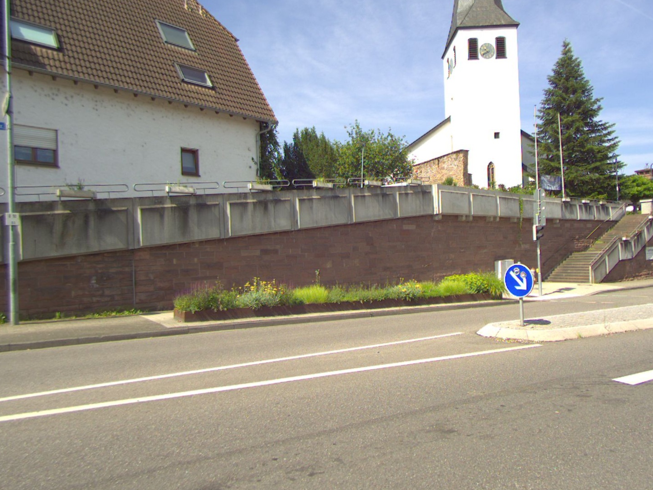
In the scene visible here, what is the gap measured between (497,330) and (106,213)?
9.19m

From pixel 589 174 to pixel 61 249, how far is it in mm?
39248

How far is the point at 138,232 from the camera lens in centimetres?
1149

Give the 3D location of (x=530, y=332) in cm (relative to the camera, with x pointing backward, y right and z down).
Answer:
(-779, 357, 147)

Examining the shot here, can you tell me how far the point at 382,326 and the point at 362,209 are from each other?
795 centimetres

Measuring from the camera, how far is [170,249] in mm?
12176

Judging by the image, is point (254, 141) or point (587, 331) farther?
point (254, 141)

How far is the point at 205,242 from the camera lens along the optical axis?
12812 mm

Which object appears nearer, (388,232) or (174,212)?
(174,212)

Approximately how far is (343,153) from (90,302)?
31935 millimetres

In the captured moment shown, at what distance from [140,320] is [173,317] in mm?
795

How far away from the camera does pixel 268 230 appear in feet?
46.7

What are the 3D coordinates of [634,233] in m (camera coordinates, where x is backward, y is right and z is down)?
(-28.28, 19.68, -0.70)

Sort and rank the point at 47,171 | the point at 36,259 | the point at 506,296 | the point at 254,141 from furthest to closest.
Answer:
the point at 254,141, the point at 506,296, the point at 47,171, the point at 36,259

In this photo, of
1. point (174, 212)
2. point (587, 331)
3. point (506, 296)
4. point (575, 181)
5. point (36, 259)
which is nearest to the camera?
point (587, 331)

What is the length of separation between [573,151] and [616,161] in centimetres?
342

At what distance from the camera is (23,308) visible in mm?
9992

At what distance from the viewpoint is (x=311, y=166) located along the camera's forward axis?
23376 mm

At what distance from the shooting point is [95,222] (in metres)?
10.8

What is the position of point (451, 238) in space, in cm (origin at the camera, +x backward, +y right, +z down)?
(-2080, 584, -31)

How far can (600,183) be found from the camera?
38.8 metres

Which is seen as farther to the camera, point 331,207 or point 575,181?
point 575,181

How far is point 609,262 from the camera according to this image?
25.9 meters
